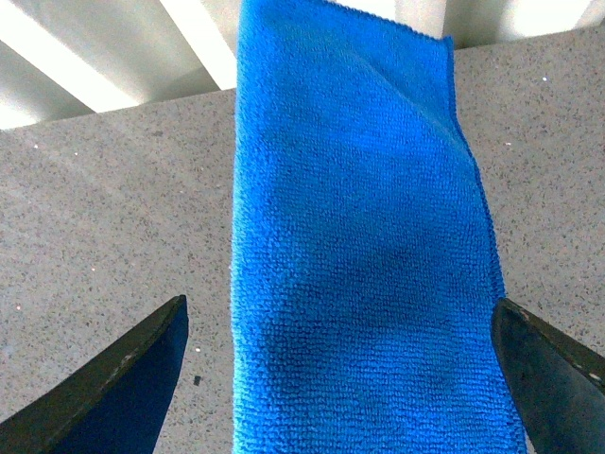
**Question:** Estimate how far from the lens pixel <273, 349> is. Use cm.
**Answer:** around 12.2 centimeters

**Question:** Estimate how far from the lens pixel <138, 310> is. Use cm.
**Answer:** around 33.1 centimeters

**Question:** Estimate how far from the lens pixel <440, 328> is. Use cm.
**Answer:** around 14.3 centimeters

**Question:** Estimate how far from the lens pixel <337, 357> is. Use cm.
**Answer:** around 12.7 centimeters

